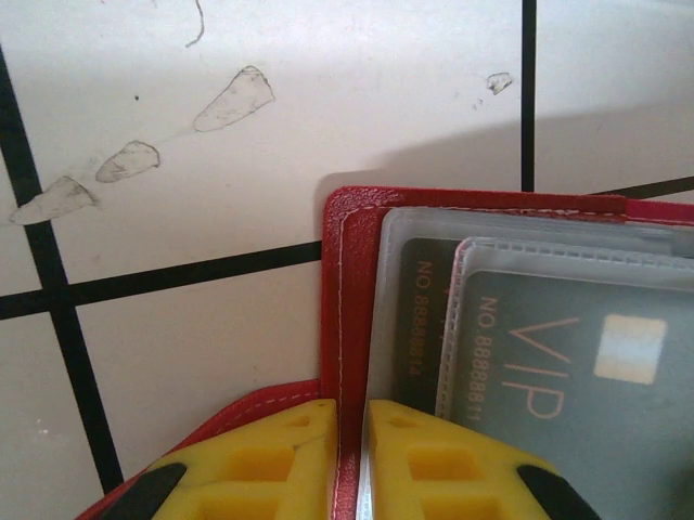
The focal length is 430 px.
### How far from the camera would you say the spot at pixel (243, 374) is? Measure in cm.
8.7 cm

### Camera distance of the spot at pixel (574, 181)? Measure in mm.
107 mm

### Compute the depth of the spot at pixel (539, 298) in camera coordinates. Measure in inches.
2.9 in

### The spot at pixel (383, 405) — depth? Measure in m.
0.084 m

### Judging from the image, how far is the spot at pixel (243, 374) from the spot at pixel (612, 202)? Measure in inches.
3.1 in

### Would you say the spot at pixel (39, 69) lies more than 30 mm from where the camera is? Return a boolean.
true

